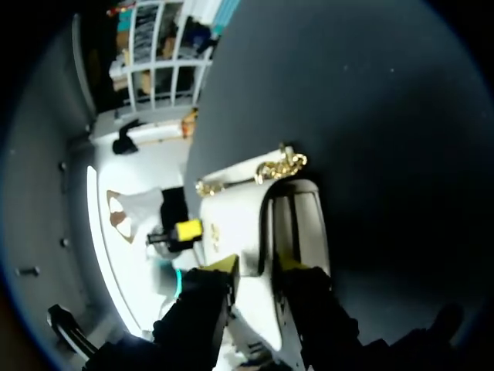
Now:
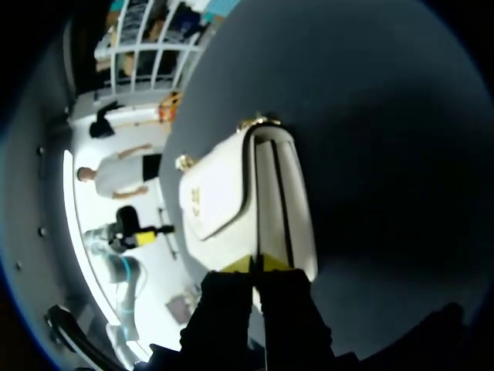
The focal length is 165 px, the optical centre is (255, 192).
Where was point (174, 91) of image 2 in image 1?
[194, 107]
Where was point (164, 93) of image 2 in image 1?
[186, 110]
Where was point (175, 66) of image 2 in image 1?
[193, 82]
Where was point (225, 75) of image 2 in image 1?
[241, 66]
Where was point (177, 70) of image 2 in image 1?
[196, 86]
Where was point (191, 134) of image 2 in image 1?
[212, 139]
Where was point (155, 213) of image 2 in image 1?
hidden
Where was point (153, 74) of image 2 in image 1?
[172, 91]
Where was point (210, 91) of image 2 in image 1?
[227, 88]
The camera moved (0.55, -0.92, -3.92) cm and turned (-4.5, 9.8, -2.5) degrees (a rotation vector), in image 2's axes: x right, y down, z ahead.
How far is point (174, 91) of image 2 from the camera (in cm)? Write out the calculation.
Same point in image 1: (194, 107)
Lens distortion: too large to triangulate
Depth by eye ≈ 277.8 cm
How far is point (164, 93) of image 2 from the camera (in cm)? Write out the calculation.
Same point in image 1: (186, 110)
Lens distortion: too large to triangulate
Depth by eye ≈ 268.8 cm
